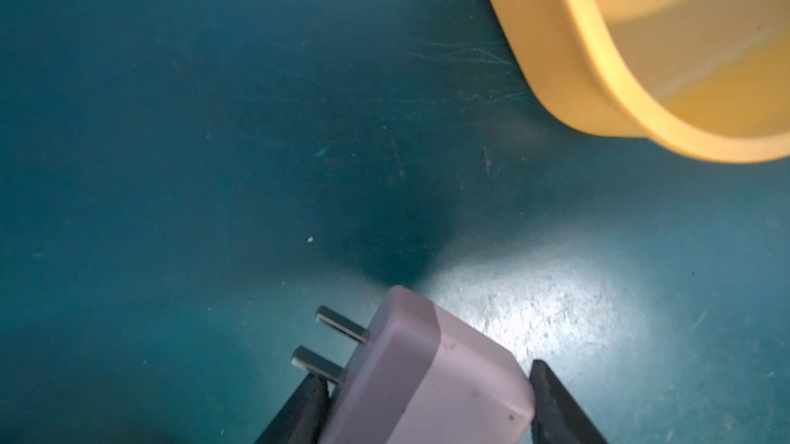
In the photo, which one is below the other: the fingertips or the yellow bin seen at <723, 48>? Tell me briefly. In the photo, the fingertips are below the yellow bin seen at <723, 48>.
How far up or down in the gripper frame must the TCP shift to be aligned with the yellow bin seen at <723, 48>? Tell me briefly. It's 7 centimeters up in the gripper's frame.
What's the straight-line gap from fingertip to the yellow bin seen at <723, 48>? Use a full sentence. Measured from the fingertips, the yellow bin seen at <723, 48> is 17 centimeters away.
